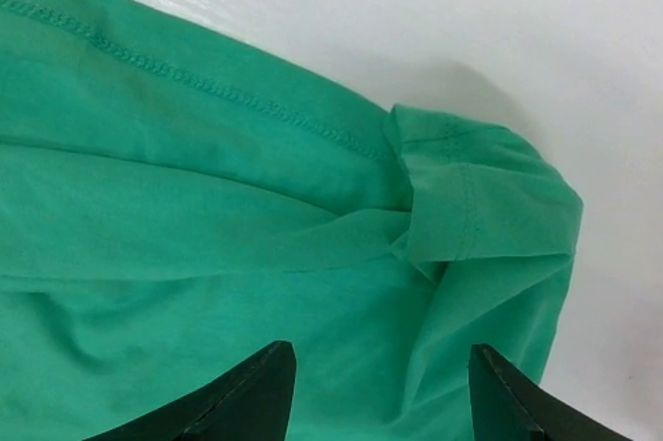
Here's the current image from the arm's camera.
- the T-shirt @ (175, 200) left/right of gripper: left
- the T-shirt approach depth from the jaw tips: 5.9 cm
